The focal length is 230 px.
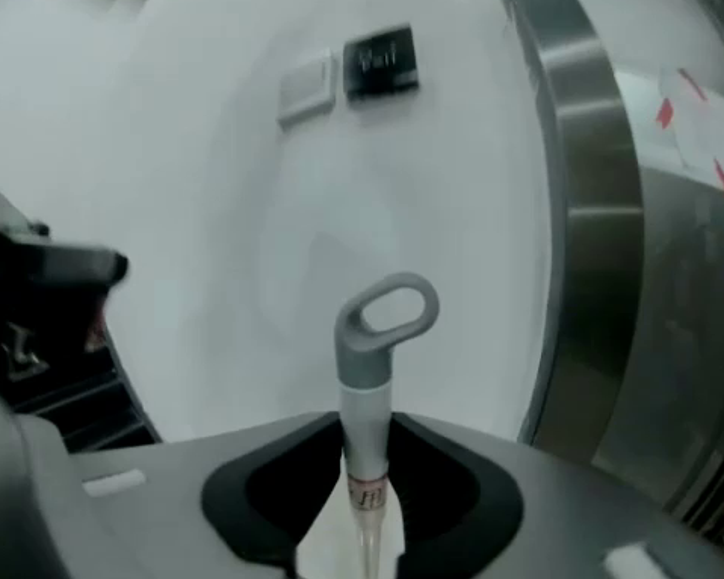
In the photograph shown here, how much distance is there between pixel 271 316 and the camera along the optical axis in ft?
1.07

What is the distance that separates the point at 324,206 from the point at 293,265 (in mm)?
86

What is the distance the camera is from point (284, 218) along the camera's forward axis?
29.2 centimetres

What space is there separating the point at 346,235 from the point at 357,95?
0.548 ft

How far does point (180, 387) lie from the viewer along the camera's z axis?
0.53 m

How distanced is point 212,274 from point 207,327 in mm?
113

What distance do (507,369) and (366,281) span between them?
0.585ft

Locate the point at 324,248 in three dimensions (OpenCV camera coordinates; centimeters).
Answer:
(-4.6, -4.9, 27.3)

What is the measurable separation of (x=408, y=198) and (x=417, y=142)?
61 millimetres

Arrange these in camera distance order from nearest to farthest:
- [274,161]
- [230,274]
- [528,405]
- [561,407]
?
[561,407] < [528,405] < [274,161] < [230,274]

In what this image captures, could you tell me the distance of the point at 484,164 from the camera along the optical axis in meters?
0.19

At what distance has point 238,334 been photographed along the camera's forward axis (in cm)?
36.7

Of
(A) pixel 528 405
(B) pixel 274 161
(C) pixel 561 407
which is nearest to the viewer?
(C) pixel 561 407

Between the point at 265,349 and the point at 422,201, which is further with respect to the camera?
the point at 265,349

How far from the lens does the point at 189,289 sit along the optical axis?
1.373ft

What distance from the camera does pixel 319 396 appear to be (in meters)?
0.31

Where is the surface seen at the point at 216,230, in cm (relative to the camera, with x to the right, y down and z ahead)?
(-25.1, -10.3, 35.6)

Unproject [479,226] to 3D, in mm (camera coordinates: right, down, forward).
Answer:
(111, -61, 198)

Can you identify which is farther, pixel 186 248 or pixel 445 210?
pixel 186 248

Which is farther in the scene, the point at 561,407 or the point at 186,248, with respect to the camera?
the point at 186,248

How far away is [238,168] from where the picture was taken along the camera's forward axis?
0.32 m

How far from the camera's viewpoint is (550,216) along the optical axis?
6.53 inches

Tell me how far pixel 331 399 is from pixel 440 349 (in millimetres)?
172
